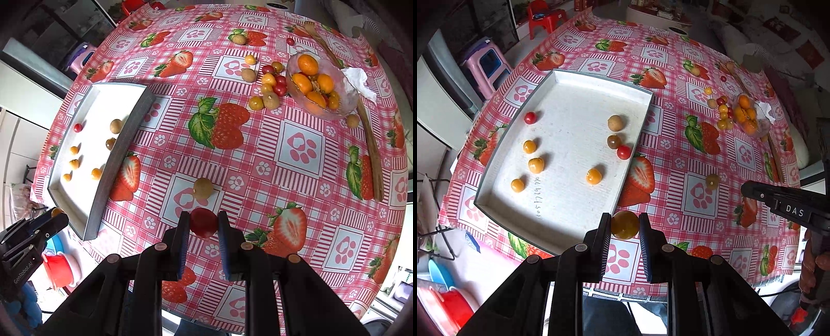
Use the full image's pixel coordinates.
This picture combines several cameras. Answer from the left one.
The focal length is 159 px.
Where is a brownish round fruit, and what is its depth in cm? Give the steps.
Pixel: (203, 189)
Opposite edges: (200, 178), (204, 199)
Size in pixels = √((204 - 200)² + (199 - 178)²) = 21 px
Physical size ≈ 2.7 cm
Distance = focal length · physical size / size in pixels = 159 · 2.7 / 21 = 20.4 cm
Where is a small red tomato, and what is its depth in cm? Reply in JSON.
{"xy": [203, 223], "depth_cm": 11.3}
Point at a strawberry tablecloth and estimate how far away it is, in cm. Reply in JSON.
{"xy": [299, 145], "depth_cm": 18.8}
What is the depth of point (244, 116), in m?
0.211
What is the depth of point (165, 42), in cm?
28.5
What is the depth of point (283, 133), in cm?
19.5
